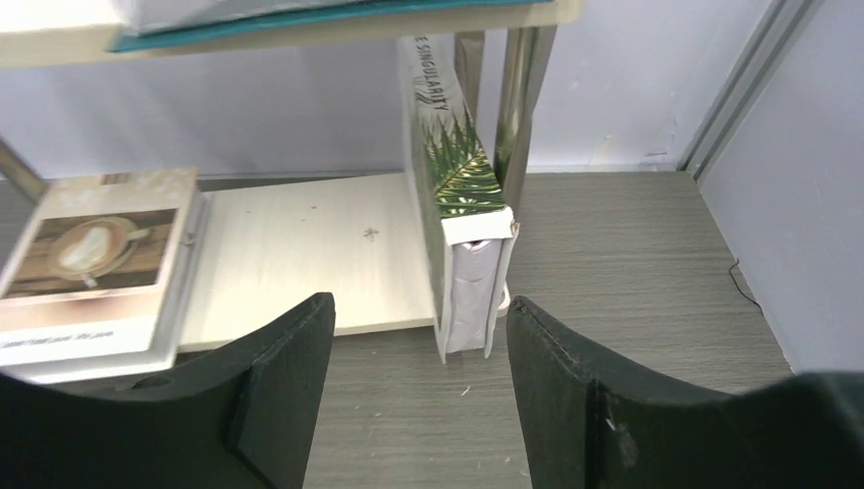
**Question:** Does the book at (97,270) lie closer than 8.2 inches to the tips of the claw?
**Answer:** nope

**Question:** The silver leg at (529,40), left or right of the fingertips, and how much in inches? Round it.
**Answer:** right 2

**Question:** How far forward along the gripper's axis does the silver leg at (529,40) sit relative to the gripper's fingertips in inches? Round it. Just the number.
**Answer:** 5

